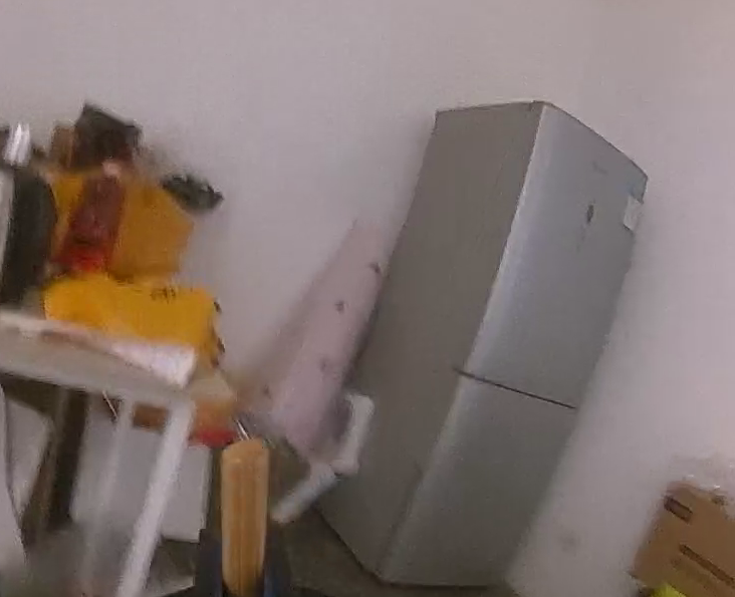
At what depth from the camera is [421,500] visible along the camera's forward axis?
5.967 ft

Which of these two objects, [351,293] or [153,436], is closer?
[153,436]

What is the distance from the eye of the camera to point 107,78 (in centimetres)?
176.8

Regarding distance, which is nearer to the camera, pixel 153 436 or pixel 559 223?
pixel 153 436

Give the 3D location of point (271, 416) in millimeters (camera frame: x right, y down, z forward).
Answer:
(-315, 391, 2000)

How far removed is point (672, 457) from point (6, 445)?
1929mm

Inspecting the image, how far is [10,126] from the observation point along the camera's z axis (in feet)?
5.408

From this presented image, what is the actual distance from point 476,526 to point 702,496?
0.824 meters

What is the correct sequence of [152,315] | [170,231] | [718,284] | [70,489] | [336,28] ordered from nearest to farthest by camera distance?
[152,315], [70,489], [170,231], [718,284], [336,28]

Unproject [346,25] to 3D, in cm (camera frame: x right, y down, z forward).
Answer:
(-3.1, -99.8, 210.7)

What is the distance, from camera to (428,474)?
1.808 meters

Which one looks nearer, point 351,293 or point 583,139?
point 583,139

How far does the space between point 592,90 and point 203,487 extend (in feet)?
7.503

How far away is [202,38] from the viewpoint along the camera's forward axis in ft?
6.188

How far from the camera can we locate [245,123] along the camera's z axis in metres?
1.997

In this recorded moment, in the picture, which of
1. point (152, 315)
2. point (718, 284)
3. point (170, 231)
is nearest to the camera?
point (152, 315)

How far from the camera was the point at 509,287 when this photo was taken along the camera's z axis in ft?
5.932

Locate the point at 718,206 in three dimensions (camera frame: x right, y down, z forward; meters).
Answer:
(1.238, -0.363, 1.895)

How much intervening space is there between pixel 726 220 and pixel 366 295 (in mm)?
1328

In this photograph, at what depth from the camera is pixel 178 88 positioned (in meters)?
1.875

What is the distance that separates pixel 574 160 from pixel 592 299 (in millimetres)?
466

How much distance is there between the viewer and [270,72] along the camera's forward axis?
2.008 m

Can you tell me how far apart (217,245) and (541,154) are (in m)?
1.088
